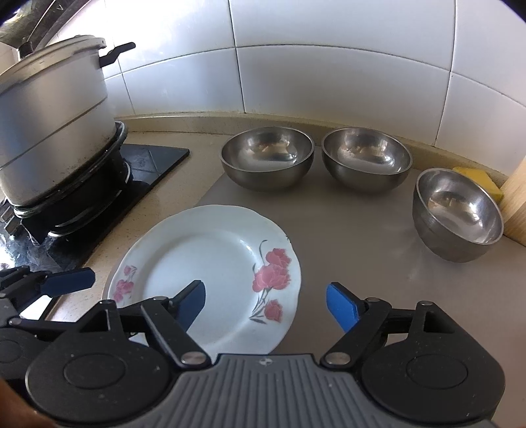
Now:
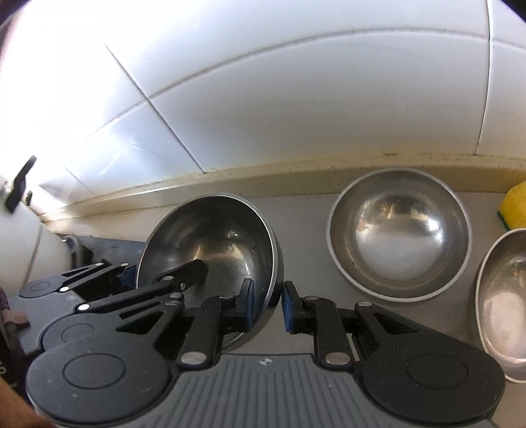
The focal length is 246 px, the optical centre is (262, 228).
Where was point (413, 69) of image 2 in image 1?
[399, 79]
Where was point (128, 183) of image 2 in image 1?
[175, 107]
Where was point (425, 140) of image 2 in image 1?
[400, 127]
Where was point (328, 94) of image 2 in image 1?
[347, 81]
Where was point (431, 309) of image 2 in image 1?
[388, 215]
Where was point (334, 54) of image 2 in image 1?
[357, 59]
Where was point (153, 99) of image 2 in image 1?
[239, 48]
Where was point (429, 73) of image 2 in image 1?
[408, 83]
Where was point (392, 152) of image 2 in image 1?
[376, 130]
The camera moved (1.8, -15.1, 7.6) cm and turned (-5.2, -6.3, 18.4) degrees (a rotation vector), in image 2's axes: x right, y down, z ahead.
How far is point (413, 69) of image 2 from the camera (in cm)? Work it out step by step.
Same point in image 1: (399, 79)
Lens distortion: too large to triangulate
Estimated depth ≈ 12.8 cm
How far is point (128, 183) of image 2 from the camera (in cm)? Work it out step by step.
Same point in image 1: (175, 107)
Lens distortion: too large to triangulate
Estimated depth ≈ 36.6 cm
